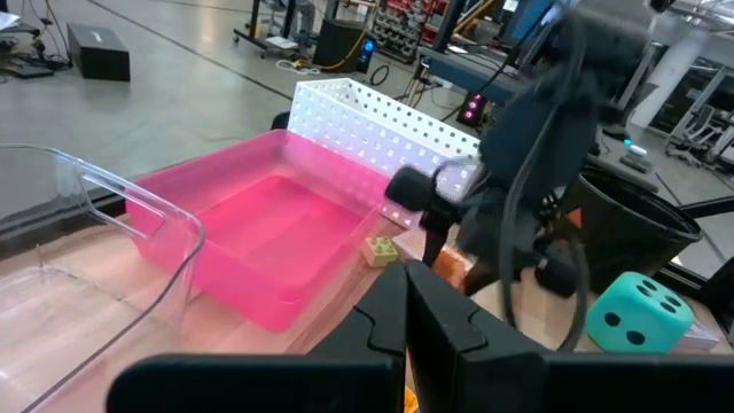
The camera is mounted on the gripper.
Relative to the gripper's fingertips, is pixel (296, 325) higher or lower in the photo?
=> Lower.
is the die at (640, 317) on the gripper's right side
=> Yes.
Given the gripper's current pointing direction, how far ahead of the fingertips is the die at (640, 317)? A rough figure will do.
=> About 25 cm.
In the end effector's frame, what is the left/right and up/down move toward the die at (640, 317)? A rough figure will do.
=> Right by 29 cm, then down by 19 cm.
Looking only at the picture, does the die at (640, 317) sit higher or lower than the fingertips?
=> Lower.
